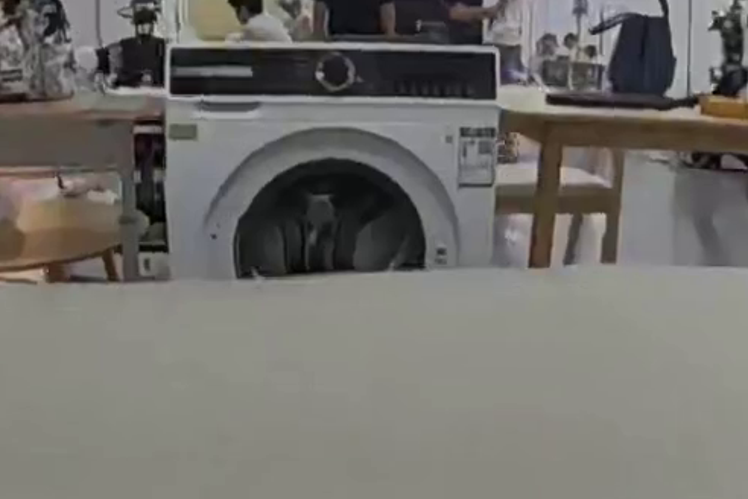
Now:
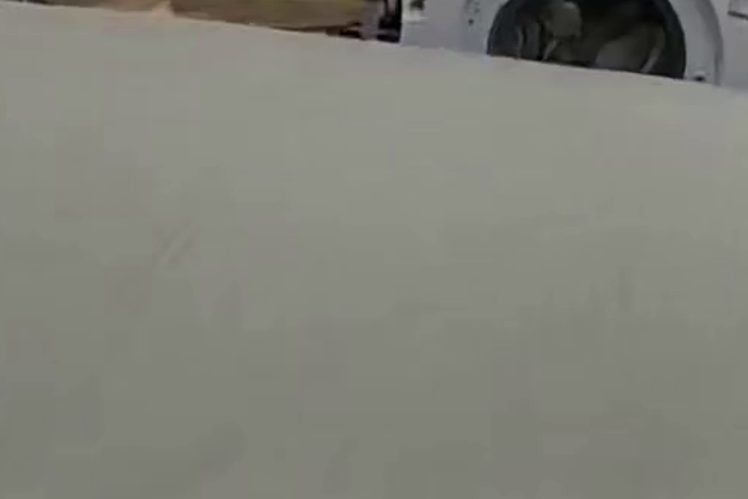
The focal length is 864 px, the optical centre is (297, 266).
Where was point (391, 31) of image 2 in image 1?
[153, 249]
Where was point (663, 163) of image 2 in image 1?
[333, 374]
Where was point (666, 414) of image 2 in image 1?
out of view
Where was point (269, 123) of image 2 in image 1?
out of view
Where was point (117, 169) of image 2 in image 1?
out of view
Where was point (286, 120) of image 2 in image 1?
out of view
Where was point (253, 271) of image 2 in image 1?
out of view
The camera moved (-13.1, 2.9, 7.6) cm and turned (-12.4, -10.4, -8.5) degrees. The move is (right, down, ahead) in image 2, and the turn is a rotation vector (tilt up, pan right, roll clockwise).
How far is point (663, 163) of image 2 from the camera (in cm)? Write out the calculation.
Same point in image 1: (333, 374)
Lens distortion: too large to triangulate
Depth ≈ 64.9 cm
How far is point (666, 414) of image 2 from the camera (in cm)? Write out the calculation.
Same point in image 1: out of view, so can't triangulate
Depth ≈ 35.7 cm
